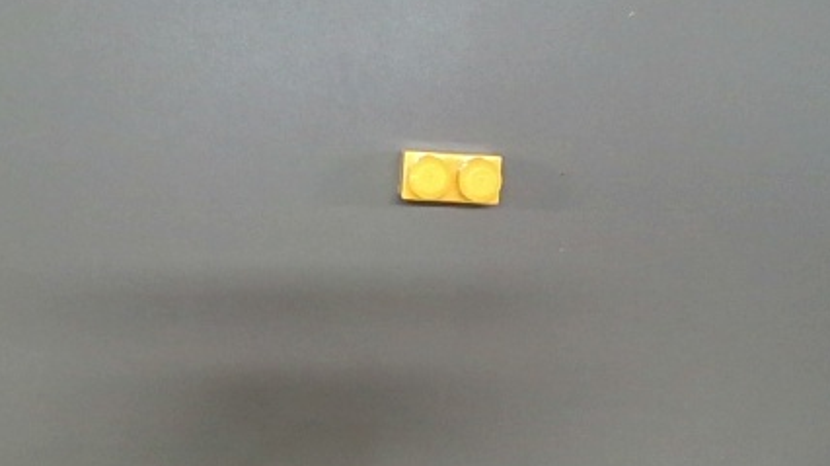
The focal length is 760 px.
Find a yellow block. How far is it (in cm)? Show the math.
Pixel: (433, 176)
Edge pixels: (402, 175), (502, 181)
Size in pixels = sqrt((502 - 402)**2 + (181 - 175)**2) = 100 px
Physical size ~ 6.2 cm
Distance = focal length * physical size / size in pixels = 760 * 6.2 / 100 = 47.1 cm
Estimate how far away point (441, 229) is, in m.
0.521
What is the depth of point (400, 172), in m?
0.514
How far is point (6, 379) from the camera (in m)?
0.526
